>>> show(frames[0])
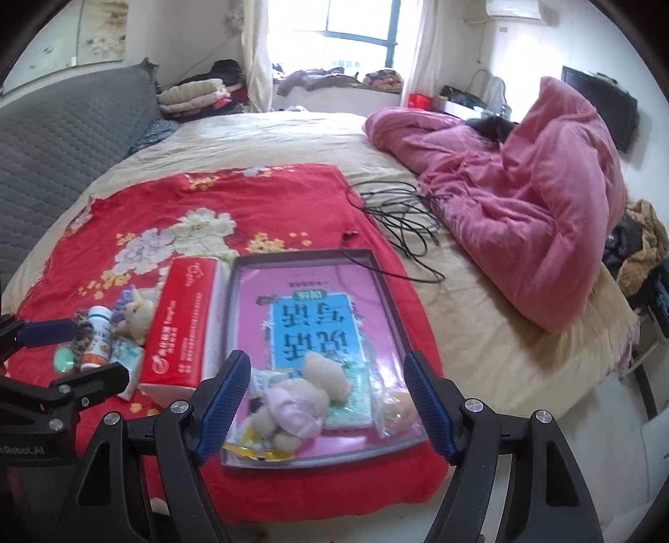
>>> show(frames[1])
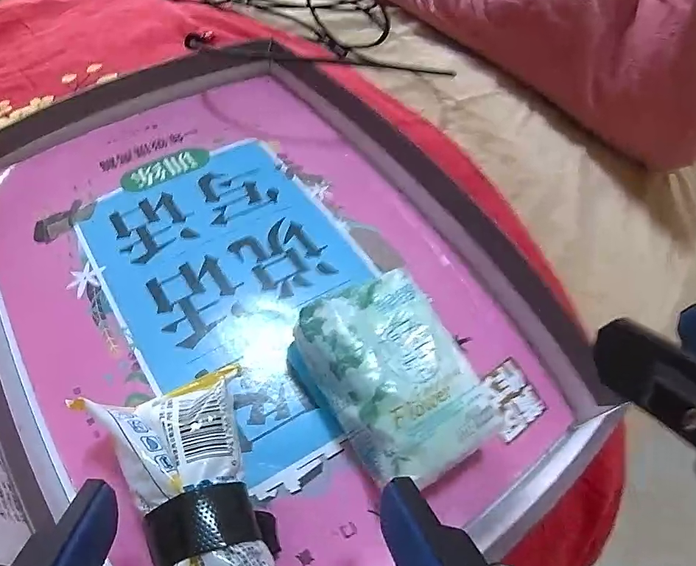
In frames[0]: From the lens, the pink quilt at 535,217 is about 335 millimetres away.
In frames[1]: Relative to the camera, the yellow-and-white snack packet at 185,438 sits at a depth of 125 millimetres.
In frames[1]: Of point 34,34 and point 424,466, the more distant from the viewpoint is point 34,34.
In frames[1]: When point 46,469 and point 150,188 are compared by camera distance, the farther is point 150,188.
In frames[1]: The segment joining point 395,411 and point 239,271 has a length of 96 millimetres.
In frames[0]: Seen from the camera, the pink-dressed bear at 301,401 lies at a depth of 219 millimetres.
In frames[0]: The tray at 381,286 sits 382 millimetres from the camera.
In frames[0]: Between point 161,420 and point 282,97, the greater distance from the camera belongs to point 282,97.
